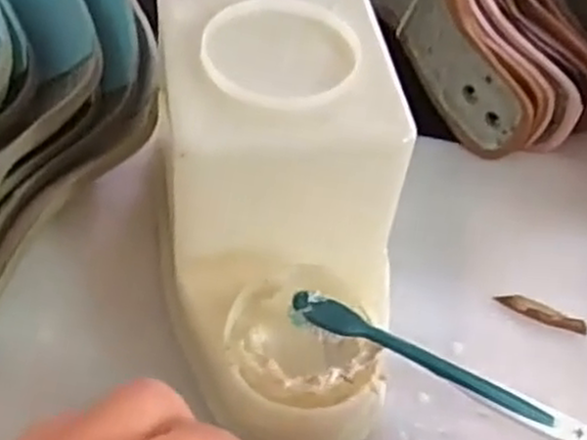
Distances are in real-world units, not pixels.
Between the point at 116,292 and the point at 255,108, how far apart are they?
0.137 meters

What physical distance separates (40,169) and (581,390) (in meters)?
0.283

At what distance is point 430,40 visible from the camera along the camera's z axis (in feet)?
1.554

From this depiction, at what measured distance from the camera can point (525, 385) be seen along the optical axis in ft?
1.224

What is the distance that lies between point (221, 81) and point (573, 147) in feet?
0.858

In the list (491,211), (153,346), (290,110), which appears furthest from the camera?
(491,211)

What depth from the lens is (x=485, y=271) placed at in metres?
0.407

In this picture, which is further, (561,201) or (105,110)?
(561,201)

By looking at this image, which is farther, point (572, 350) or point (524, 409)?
point (572, 350)

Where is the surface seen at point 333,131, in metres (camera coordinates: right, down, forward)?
(0.016, -0.035, 0.313)

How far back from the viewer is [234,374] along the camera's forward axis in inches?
12.39

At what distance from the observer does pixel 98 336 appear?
37.9 centimetres

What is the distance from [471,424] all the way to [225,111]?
18.0 cm

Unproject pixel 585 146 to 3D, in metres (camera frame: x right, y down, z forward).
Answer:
(0.180, -0.045, 0.487)

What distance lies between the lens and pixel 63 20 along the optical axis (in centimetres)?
40.6

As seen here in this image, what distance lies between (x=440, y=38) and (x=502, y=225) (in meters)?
0.120

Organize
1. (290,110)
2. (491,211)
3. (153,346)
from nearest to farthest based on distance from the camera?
(290,110) < (153,346) < (491,211)

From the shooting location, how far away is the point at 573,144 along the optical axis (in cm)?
48.9

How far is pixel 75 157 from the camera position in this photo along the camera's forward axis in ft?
1.279

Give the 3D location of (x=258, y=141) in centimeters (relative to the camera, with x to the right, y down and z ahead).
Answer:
(-1.4, -3.1, 30.6)

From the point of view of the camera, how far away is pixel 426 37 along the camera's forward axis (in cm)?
47.6

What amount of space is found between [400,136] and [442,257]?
109 millimetres

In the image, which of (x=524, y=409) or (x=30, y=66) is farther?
(x=30, y=66)
